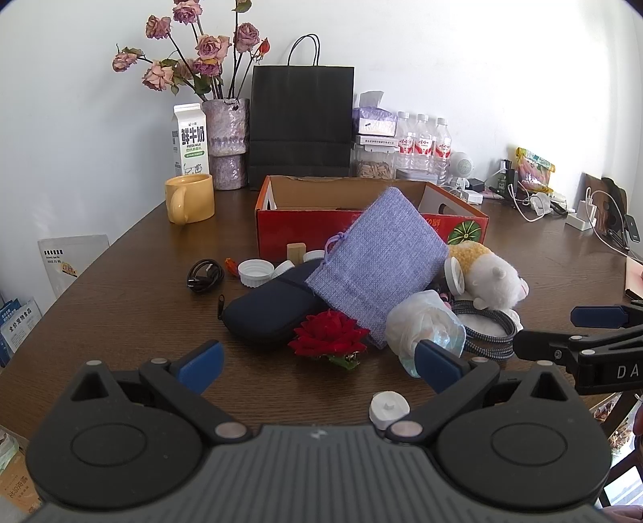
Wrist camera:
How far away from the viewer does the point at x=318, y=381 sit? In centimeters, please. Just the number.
22

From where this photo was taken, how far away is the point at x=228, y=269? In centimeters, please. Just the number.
35

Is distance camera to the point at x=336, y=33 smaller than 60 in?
Yes

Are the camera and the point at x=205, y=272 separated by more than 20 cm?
Yes

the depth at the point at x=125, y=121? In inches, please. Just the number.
27

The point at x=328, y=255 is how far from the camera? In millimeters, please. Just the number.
266

